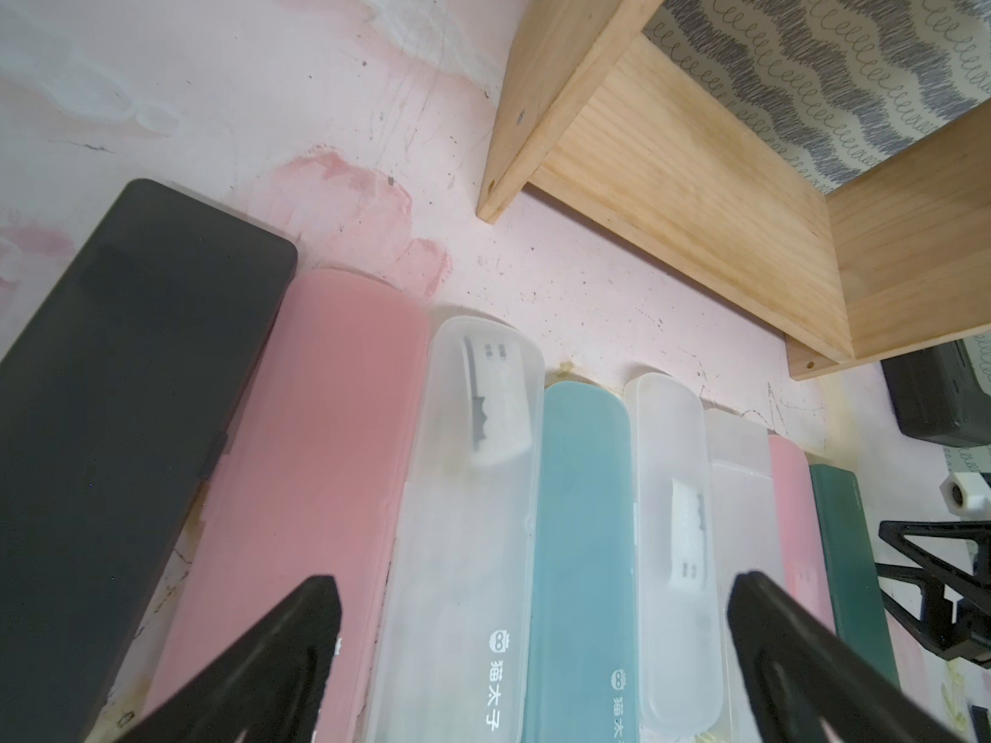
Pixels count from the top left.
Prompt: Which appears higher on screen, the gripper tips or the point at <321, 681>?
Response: The gripper tips.

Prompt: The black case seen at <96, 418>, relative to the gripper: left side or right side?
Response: Left.

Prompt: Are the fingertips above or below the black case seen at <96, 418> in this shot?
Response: Below.

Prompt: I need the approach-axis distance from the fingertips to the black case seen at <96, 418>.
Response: 2.6 in.

